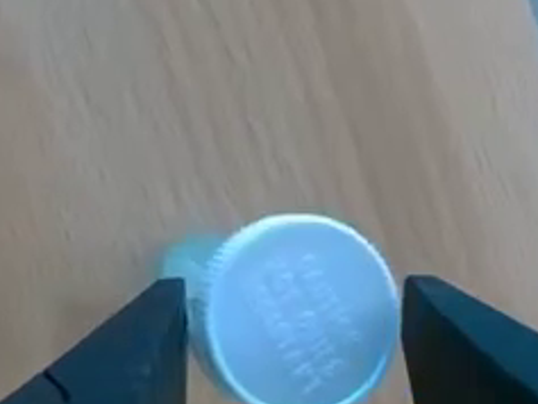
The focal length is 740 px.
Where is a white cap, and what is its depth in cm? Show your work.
Position in the image: (296, 307)
Opposite edges: (207, 270), (387, 360)
Size in the image = sqrt((387 - 207)**2 + (360 - 270)**2) = 201 px
Real size ~ 2.8 cm
Distance from the camera = focal length * real size / size in the image = 740 * 2.8 / 201 = 10.3 cm
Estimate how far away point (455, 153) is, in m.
0.166
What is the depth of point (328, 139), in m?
0.158
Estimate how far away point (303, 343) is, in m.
0.099
